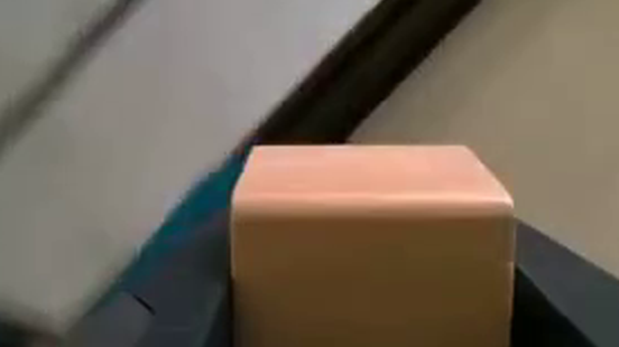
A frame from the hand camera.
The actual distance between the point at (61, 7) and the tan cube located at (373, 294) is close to 1.85 m.
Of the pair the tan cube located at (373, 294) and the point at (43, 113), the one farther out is the point at (43, 113).
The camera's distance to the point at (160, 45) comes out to 1.55 m.
